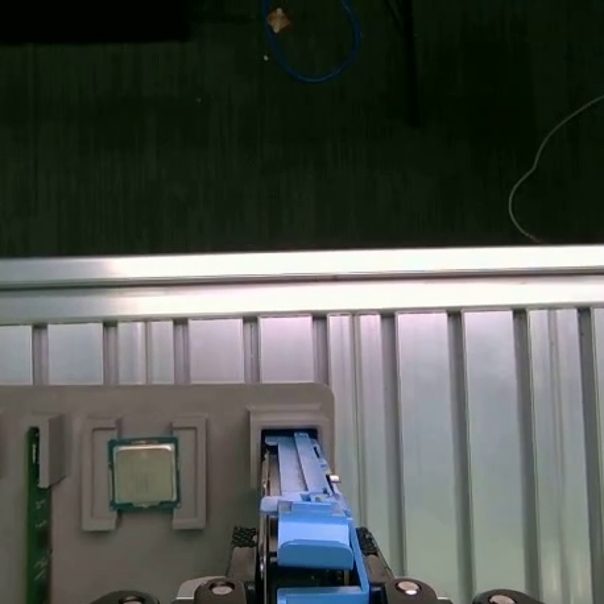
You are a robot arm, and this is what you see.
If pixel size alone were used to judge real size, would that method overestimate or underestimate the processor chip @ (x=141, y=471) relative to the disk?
underestimate
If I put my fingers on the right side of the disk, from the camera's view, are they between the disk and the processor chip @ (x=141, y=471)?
no
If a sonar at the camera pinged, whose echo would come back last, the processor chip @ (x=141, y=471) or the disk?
the processor chip
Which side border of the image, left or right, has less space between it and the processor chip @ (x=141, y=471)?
left
